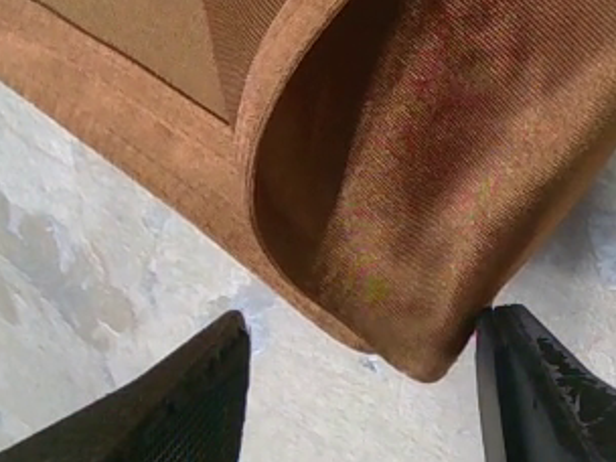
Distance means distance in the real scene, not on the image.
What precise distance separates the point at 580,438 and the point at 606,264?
0.072 meters

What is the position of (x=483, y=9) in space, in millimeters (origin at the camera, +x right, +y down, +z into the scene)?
(25, -32, 122)

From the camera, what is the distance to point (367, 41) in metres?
0.132

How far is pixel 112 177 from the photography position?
196mm

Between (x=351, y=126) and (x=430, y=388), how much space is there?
7.3 cm

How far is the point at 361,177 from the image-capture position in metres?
0.142

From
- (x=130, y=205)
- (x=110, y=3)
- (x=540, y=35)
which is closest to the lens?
(x=540, y=35)

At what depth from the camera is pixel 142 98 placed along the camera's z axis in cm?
17.0

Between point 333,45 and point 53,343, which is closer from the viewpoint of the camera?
point 333,45

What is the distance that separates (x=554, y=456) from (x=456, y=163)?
0.181 ft

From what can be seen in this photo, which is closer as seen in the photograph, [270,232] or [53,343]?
[270,232]

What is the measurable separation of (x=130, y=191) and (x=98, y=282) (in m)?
0.032

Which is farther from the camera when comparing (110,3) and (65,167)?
(65,167)

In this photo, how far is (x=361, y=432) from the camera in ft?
0.673

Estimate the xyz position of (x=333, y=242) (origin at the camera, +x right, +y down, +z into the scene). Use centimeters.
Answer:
(0.5, 0.2, 14.8)

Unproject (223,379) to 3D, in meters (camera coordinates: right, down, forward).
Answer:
(-0.011, 0.021, 0.126)

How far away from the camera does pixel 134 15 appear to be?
16.3cm

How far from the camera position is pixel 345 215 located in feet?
0.479

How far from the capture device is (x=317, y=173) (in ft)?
0.467

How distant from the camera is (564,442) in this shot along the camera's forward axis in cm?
8.8

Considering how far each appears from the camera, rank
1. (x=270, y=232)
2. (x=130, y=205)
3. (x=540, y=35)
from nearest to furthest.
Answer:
(x=540, y=35)
(x=270, y=232)
(x=130, y=205)

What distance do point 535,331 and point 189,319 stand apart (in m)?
0.102

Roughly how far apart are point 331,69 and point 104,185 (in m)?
0.081
